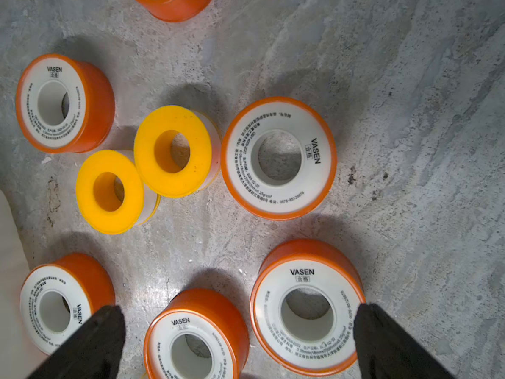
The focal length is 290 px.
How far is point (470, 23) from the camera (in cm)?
16.0
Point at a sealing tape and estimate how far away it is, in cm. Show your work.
Position in the image: (51, 121)
Endpoints: (15, 103), (114, 103)
Span in pixels = 114 - 15 = 99 px
Actual span ≈ 7.5 cm
Depth = focal length × actual span / span in pixels = 290 × 7.5 / 99 = 22.0 cm
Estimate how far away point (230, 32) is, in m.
0.197
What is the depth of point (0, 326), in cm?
21.5
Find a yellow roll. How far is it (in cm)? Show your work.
Position in the image: (110, 214)
Endpoints: (90, 155), (133, 226)
Span in pixels = √((133 - 90)² + (226 - 155)²) = 83 px
Actual span ≈ 5.7 cm
Depth = focal length × actual span / span in pixels = 290 × 5.7 / 83 = 19.9 cm
